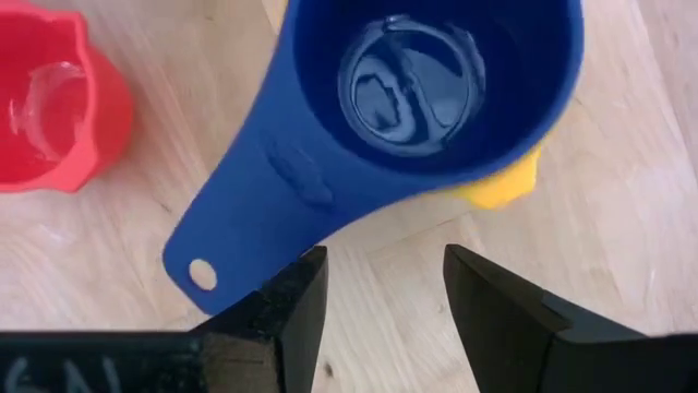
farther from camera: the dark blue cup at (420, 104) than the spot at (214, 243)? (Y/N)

Y

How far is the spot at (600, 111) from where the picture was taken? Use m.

~0.141 m

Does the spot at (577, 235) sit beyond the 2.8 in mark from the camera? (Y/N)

Y

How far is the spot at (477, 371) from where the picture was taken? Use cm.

~8.5 cm

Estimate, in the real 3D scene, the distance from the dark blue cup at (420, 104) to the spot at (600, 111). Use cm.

~8.2 cm

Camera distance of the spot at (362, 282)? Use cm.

~14.6 cm

